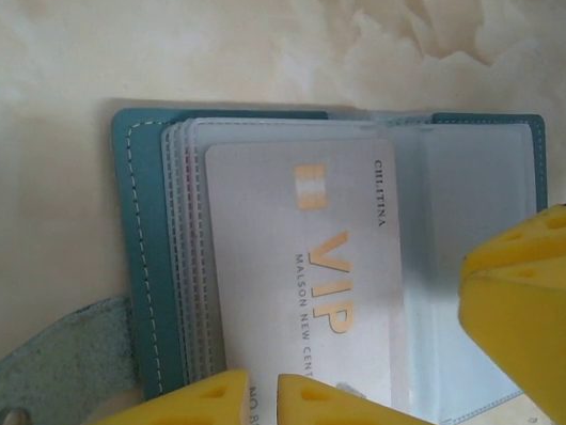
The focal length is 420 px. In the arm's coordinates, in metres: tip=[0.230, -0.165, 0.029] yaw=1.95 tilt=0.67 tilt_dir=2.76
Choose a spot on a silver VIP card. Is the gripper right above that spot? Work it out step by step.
Silver VIP card: pixel (300, 269)
Where the gripper would land: (248, 382)
Gap right in the picture ~ 0.013 m
Gap up in the picture ~ 0.027 m
Picture right, in the arm's axes = (cos(yaw), sin(yaw)) = (cos(1.95), sin(1.95)) = (-0.370, 0.929)
Picture up, in the arm's axes = (-sin(yaw), cos(yaw)) = (-0.929, -0.370)
Move = gap right * picture right + gap up * picture up = 0.013 * (-0.370, 0.929) + 0.027 * (-0.929, -0.370) = (-0.030, 0.002) m
Target = tip + move = (0.230, -0.165) + (-0.030, 0.002) = (0.200, -0.163) m
Distance to move = sqrt((-0.030)**2 + 0.002**2) = 0.030 m
Lined up (within 0.02 m)? 0.030 >= 0.02, so no
